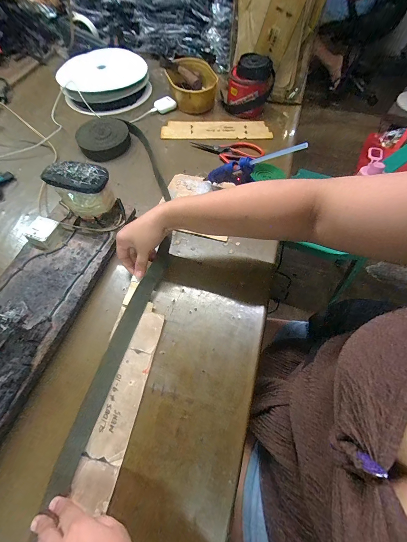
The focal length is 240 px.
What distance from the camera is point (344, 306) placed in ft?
1.301

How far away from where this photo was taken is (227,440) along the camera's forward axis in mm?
319

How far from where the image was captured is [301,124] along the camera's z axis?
5.790 ft

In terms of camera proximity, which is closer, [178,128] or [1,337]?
[1,337]

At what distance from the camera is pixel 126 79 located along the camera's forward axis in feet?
2.234

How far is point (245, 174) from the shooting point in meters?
0.465

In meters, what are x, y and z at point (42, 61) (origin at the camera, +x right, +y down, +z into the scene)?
(-0.567, -0.738, 0.853)

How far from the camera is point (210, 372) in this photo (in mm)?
359

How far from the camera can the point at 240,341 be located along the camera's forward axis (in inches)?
14.97

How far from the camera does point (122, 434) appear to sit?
1.050 ft

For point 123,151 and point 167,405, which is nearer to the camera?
point 167,405

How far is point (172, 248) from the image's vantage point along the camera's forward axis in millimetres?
464

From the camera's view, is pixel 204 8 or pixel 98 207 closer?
pixel 98 207

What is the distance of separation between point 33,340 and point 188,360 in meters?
0.223

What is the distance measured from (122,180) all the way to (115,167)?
0.163 feet

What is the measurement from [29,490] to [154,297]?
27.9 centimetres

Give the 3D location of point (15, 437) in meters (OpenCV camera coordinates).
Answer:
(-0.236, 0.208, 0.303)

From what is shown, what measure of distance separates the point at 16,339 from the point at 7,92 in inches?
31.86

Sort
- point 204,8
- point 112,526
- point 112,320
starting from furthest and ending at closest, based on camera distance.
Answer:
point 204,8, point 112,320, point 112,526

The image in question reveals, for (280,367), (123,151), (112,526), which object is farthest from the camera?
(123,151)

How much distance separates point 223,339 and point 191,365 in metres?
0.062

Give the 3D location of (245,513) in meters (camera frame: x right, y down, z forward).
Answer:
(0.062, 0.356, 0.354)

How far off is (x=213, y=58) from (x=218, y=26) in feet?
0.314
